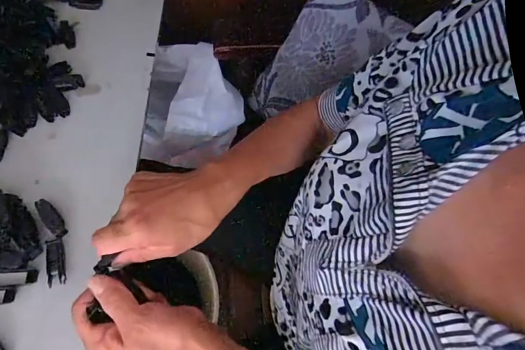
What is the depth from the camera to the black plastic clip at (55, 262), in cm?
36.0
